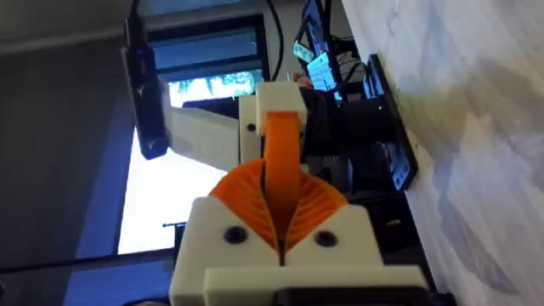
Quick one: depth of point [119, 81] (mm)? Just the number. 4098
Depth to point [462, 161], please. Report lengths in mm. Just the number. 278
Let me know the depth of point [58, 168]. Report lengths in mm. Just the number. 3625
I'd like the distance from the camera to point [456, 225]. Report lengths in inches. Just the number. 12.0
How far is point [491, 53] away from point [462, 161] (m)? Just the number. 0.098
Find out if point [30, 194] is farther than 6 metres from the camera nope
